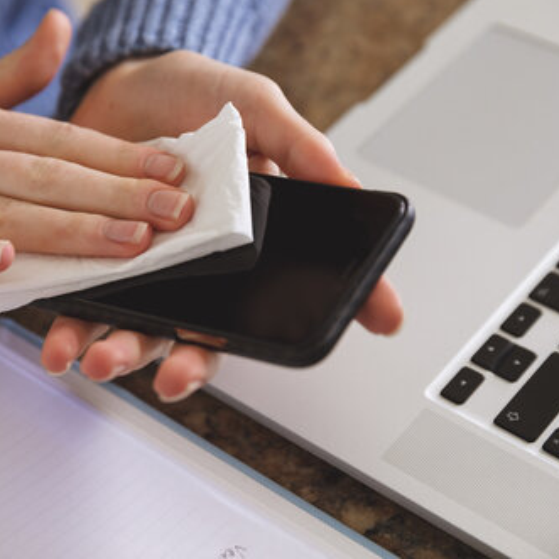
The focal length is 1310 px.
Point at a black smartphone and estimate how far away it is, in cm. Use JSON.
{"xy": [265, 276], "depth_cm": 39.6}
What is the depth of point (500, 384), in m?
0.425
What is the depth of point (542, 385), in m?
0.421
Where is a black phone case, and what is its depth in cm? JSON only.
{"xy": [233, 265], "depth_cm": 40.0}
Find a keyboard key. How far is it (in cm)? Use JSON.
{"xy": [542, 397], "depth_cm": 41.8}
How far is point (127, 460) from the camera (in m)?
0.420
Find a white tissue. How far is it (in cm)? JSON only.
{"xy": [168, 249], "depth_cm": 39.6}
